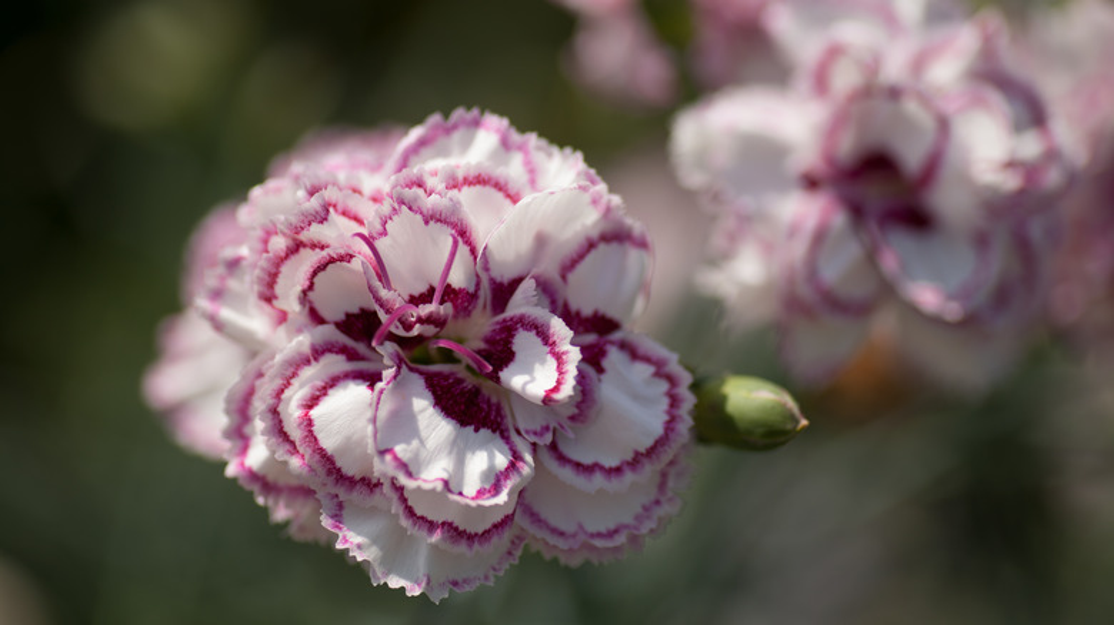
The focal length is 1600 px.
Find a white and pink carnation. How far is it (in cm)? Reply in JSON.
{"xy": [447, 354], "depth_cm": 13.5}
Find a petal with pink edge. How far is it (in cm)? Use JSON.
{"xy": [490, 150], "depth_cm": 13.7}
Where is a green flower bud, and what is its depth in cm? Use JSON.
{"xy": [746, 413], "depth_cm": 13.8}
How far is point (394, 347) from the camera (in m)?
0.13
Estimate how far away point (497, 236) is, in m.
0.13
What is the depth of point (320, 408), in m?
0.13
